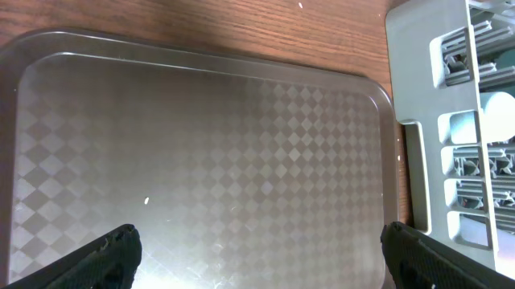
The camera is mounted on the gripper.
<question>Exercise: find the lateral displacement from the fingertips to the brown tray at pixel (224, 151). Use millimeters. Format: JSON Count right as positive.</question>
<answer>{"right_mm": -35}</answer>
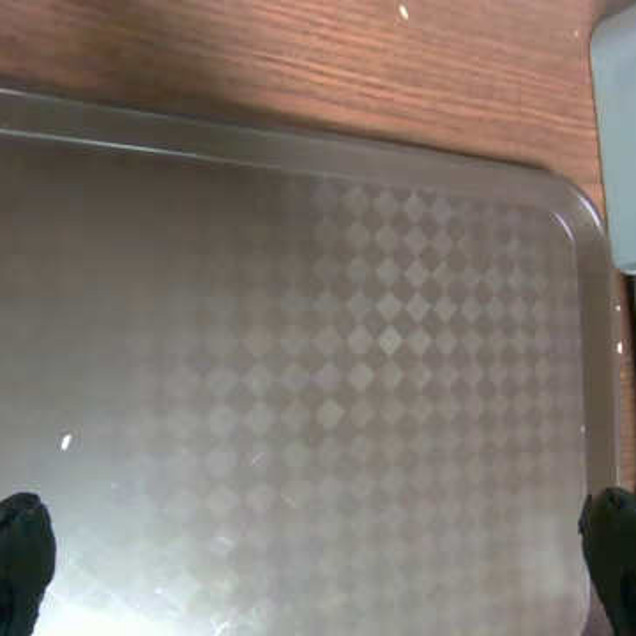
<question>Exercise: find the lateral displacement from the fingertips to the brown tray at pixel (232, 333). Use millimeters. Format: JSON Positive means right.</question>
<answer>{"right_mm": -37}</answer>
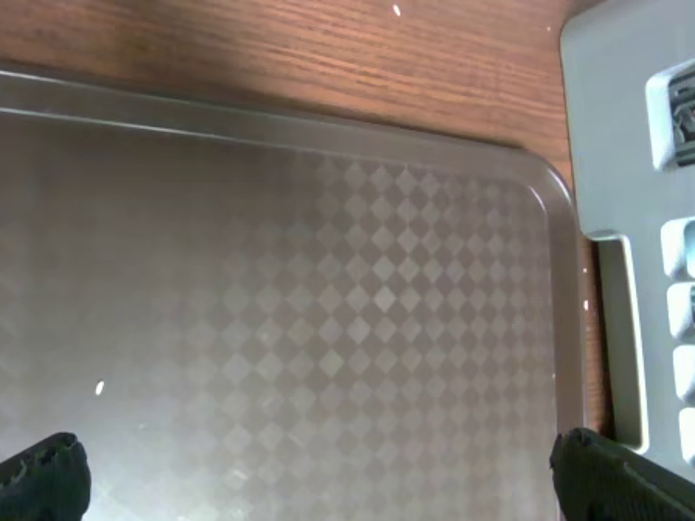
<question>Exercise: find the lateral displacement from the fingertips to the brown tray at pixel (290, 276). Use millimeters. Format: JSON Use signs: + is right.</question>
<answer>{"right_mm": -14}</answer>
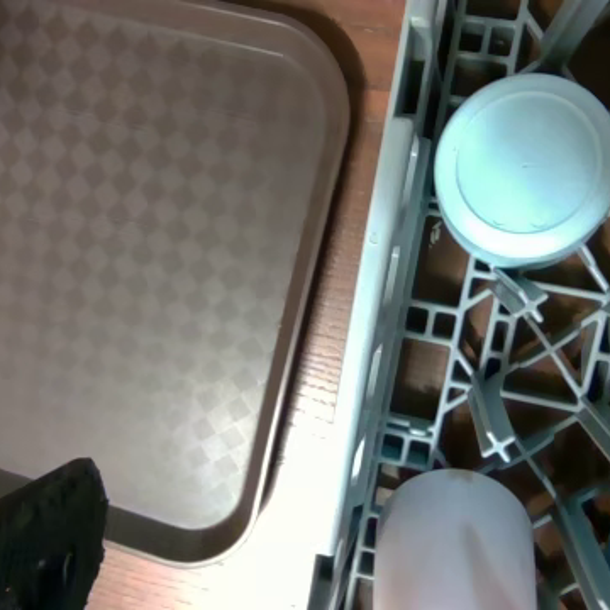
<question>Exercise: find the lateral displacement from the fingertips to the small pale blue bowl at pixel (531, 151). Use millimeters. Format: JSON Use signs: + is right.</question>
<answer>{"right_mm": 52}</answer>
